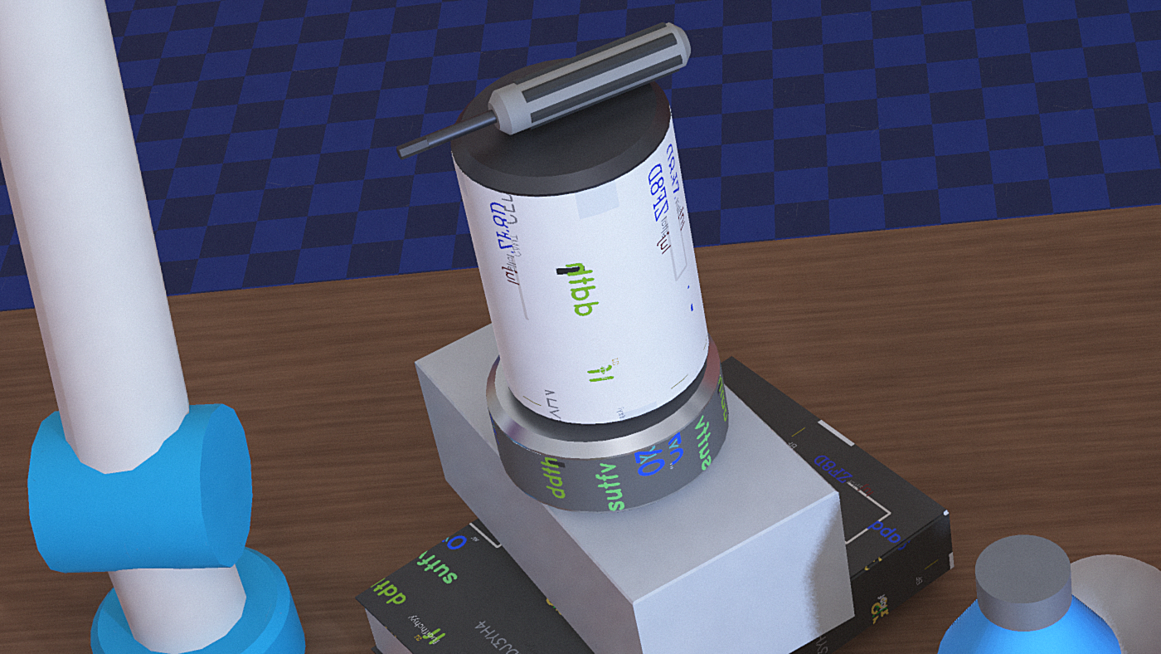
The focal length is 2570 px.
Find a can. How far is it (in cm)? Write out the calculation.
Location: (586, 256)
Opposite edges: (483, 288), (691, 239)
Apparent span = √((691 − 483)² + (288 − 239)²) = 214 px
Physical span ≈ 7.3 cm
Depth = focal length × physical span ÷ apparent span = 2570 × 7.3 ÷ 214 = 87.7 cm
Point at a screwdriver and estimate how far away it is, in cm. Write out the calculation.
Location: (572, 85)
Opposite edges: (397, 154), (687, 39)
Apparent span = √((687 − 397)² + (154 − 39)²) = 312 px
Physical span ≈ 10.4 cm
Depth = focal length × physical span ÷ apparent span = 2570 × 10.4 ÷ 312 = 85.7 cm
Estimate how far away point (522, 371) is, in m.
0.890
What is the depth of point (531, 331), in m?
0.870
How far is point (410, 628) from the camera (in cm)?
97.7
